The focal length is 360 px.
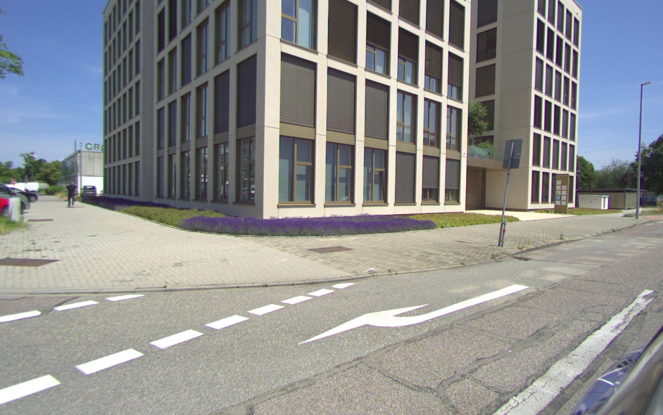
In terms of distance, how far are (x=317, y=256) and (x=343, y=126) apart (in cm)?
1084

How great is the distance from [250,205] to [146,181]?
64.2 feet

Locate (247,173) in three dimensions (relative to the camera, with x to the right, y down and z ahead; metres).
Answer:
(-3.95, -1.55, 16.77)

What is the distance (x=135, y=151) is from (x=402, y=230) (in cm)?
2832

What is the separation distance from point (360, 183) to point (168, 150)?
48.6ft

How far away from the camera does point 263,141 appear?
49.9 feet

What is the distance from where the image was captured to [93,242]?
389 inches

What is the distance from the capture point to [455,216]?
71.2 feet

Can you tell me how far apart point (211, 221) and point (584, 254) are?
1173cm

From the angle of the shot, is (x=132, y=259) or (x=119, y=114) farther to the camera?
(x=119, y=114)

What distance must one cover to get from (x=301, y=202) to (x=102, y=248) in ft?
29.7

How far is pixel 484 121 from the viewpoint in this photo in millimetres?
34820

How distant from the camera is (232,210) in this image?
17.5m

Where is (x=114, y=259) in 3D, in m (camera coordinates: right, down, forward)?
(-4.87, 1.12, 7.93)

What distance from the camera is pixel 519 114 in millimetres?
34880

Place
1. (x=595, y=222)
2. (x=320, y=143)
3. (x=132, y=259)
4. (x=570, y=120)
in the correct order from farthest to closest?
(x=570, y=120) → (x=595, y=222) → (x=320, y=143) → (x=132, y=259)

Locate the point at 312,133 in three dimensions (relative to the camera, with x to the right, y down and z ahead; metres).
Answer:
(-0.91, -3.36, 16.95)

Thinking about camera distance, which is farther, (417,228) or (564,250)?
(417,228)

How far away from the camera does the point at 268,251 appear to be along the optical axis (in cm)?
944

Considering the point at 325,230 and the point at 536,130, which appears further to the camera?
the point at 536,130

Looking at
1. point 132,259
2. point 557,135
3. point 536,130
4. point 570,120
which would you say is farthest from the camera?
point 570,120

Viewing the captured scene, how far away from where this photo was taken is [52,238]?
1041 centimetres

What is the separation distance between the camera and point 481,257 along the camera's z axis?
33.3ft
